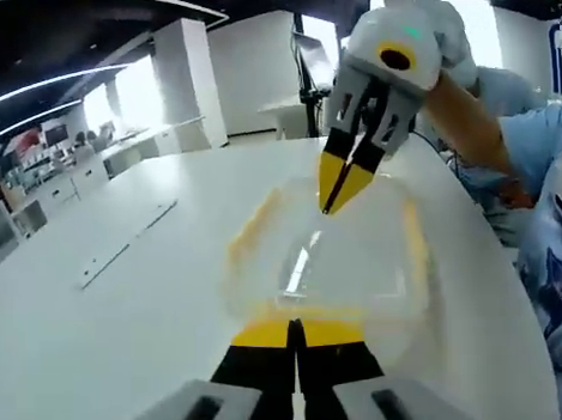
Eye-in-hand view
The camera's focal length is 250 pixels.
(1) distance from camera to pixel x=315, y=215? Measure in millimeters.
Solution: 363 mm.
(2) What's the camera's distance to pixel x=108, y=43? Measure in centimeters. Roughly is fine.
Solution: 300 cm.
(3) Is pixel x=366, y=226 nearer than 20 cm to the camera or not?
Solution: No.
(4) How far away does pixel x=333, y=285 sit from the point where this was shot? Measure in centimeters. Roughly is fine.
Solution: 24 cm.
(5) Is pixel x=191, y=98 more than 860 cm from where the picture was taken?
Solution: No.
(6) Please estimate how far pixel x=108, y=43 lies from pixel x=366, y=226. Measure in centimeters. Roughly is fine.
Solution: 515 cm.
